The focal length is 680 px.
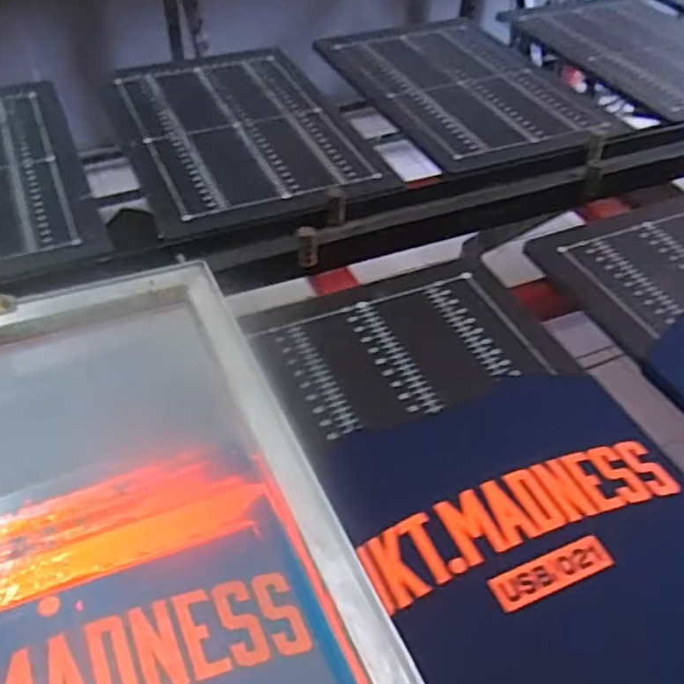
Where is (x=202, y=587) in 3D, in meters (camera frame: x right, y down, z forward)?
(-0.116, 0.204, 0.561)

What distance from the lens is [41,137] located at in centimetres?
113.1

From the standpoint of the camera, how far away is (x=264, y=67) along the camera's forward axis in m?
1.356

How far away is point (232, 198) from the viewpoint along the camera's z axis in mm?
1041

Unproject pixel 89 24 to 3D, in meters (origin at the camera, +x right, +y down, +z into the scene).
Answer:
(-0.807, -1.014, 2.187)

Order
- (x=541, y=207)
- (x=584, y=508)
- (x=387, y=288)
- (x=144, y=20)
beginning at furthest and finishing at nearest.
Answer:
(x=144, y=20) > (x=541, y=207) > (x=387, y=288) > (x=584, y=508)

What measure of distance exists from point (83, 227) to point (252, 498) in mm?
569

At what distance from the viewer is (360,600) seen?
0.539 metres

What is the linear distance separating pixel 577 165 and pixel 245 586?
0.814 metres

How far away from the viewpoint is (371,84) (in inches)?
51.30

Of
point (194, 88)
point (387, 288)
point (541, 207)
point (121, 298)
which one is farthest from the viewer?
point (194, 88)

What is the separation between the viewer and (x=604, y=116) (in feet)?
4.045

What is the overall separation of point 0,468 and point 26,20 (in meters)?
1.917

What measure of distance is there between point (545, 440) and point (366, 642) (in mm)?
323

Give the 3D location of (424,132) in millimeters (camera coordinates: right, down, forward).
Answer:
(144, -365, 1198)

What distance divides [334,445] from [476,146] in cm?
66.7

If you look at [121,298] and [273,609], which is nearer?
[273,609]

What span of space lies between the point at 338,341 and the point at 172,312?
7.96 inches

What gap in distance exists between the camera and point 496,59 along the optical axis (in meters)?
1.409

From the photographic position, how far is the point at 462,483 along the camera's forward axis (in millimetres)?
695

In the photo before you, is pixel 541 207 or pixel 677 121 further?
pixel 677 121

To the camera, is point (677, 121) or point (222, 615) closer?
point (222, 615)

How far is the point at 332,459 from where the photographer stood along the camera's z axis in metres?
0.706
